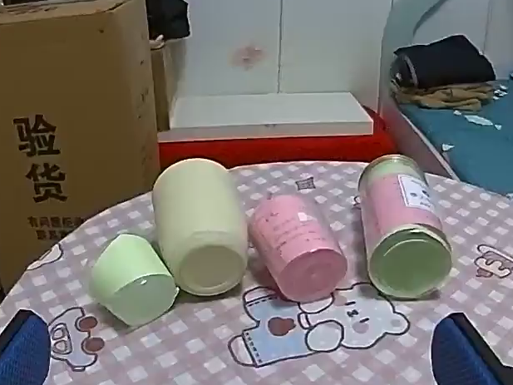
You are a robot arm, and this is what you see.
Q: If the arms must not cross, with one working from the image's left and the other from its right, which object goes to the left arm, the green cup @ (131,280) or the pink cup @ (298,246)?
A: The green cup.
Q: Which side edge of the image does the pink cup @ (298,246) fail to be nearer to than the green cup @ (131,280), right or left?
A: Left.
